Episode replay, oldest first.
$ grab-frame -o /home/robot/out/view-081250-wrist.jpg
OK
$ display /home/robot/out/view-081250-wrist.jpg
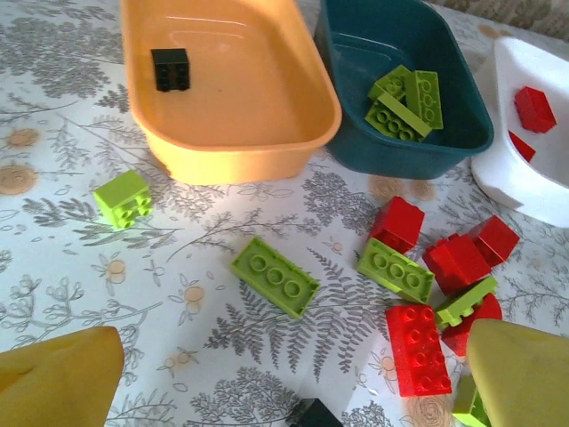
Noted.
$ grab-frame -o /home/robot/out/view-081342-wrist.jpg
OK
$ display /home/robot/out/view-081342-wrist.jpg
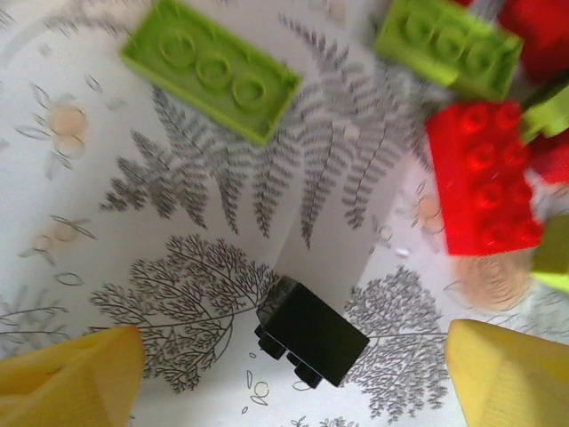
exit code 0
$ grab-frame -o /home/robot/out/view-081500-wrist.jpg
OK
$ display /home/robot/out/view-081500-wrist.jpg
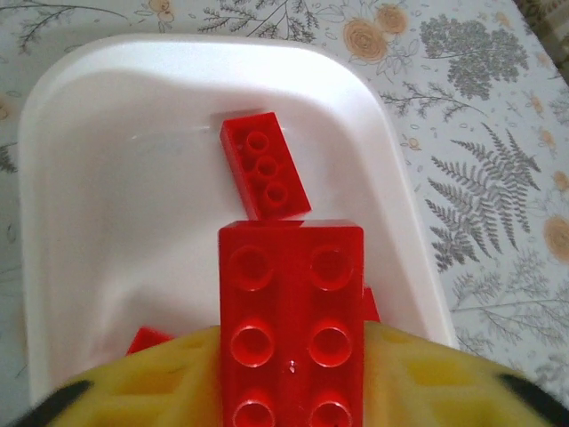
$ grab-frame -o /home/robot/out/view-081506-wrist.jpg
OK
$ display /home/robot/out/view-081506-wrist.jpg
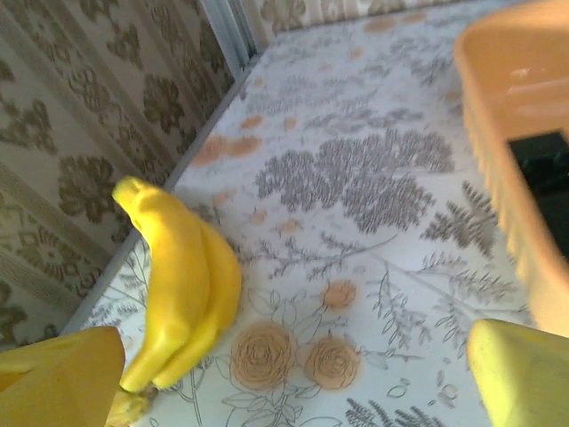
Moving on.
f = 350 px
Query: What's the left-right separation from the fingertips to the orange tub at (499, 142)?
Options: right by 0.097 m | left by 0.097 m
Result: right by 0.097 m
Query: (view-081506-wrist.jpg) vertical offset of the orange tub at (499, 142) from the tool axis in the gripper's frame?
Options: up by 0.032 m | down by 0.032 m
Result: up by 0.032 m
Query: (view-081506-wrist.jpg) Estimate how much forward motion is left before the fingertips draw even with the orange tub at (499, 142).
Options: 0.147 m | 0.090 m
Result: 0.090 m
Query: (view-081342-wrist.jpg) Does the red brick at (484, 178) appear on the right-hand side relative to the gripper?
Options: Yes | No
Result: Yes
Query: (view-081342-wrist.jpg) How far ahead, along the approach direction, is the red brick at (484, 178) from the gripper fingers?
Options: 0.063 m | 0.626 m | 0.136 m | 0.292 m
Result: 0.063 m
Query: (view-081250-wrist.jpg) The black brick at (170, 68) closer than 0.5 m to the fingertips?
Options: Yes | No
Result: Yes
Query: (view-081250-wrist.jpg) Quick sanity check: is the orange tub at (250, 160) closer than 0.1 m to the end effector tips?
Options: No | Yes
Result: No
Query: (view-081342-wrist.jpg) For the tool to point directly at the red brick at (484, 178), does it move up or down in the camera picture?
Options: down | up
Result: up
